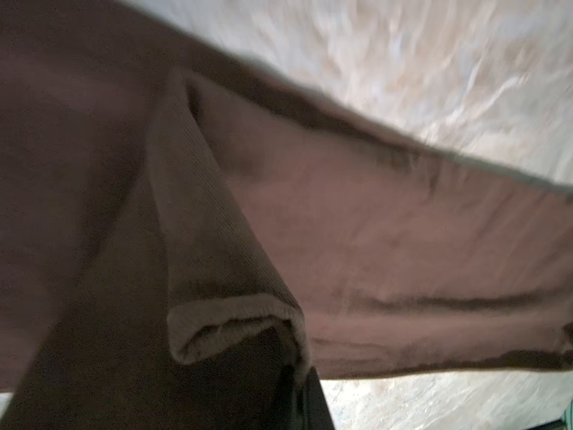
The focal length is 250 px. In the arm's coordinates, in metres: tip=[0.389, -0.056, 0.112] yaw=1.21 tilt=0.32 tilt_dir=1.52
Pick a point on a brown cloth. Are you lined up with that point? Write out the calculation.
Brown cloth: at (440, 264)
Going straight down, the gripper lands at: (247, 252)
Offset right in the image: about 0.186 m
Offset up in the image: about -0.036 m
Image right, in the arm's axes = (cos(yaw), sin(yaw)) = (cos(1.21), sin(1.21)) = (0.353, 0.936)
Image up, in the arm's axes = (-sin(yaw), cos(yaw)) = (-0.936, 0.353)
Move = offset right * image right + offset up * image up = 0.186 * (0.353, 0.936) + (-0.036) * (-0.936, 0.353) = (0.099, 0.161) m
Target = tip + move = (0.389, -0.056) + (0.099, 0.161) = (0.488, 0.105) m
Length of the move = sqrt(0.099^2 + 0.161^2) = 0.189 m
Lined up (within 0.02 m)? 0.189 >= 0.02, so no
